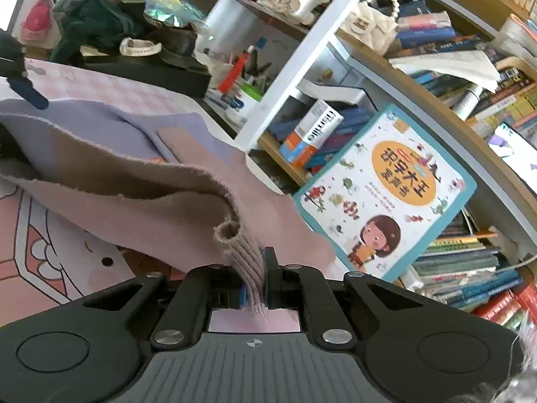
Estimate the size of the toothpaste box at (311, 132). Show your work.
True size ≈ 14.2 cm
Opposite edges: (288, 162), (331, 108)
Size in the image = √((331 - 288)² + (162 - 108)²) = 69 px
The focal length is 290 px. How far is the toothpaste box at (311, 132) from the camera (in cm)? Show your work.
Distance from the camera = focal length × true size / size in the image = 290 × 14.2 / 69 = 59.7 cm
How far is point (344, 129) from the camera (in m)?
0.577
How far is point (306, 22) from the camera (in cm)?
56.9
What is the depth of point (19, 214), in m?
0.180
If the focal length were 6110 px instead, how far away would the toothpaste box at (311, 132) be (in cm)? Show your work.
Distance from the camera = focal length × true size / size in the image = 6110 × 14.2 / 69 = 1257.4 cm
